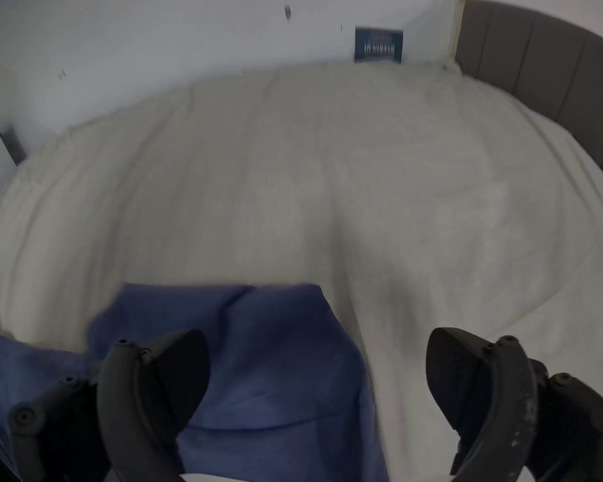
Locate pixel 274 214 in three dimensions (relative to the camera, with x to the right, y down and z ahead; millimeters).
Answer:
(-25, -24, 209)

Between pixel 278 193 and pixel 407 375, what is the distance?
0.620 feet

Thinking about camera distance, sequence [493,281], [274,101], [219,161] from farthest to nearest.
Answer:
[274,101], [219,161], [493,281]

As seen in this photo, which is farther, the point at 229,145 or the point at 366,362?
the point at 229,145

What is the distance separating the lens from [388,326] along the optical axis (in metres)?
0.145

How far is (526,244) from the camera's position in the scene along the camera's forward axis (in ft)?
0.517

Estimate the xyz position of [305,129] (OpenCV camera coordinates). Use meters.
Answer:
(0.003, -0.151, 0.295)

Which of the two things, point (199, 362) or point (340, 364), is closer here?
point (199, 362)

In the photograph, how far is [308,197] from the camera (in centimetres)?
21.7

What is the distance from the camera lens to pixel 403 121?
0.952ft

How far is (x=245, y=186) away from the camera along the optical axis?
0.770ft

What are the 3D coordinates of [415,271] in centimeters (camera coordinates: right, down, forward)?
(8.6, 2.5, 16.4)

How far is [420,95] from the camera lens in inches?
14.00

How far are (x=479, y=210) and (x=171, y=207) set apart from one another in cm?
32.0

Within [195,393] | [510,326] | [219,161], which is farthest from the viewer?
[219,161]

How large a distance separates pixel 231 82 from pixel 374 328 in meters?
0.628

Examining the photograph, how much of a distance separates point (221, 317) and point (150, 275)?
0.086 m

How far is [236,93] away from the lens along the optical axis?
43.3 centimetres

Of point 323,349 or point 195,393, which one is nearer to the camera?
point 195,393

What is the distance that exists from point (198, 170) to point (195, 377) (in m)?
0.242

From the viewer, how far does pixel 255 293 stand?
16.4 cm

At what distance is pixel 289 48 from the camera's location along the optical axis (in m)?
0.602

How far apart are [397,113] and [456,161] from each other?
0.137m
